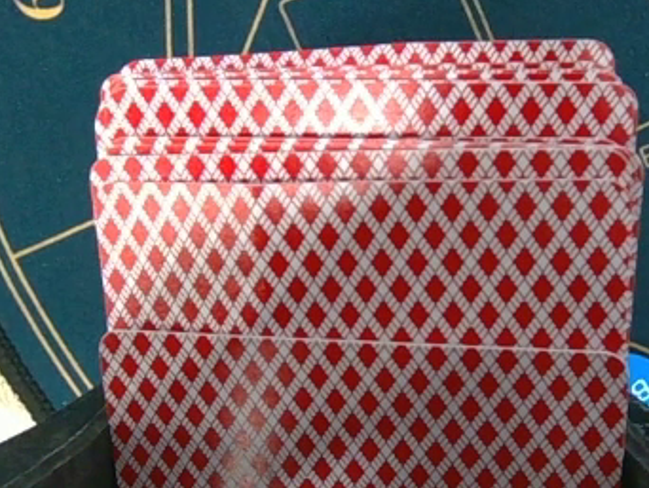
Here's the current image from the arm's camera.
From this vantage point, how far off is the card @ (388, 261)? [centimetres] The camera is 9.5 centimetres from the card @ (388, 261).
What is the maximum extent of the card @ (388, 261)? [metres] It's 0.063 metres long.
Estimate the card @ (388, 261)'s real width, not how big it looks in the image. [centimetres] Something like 1.8 centimetres.
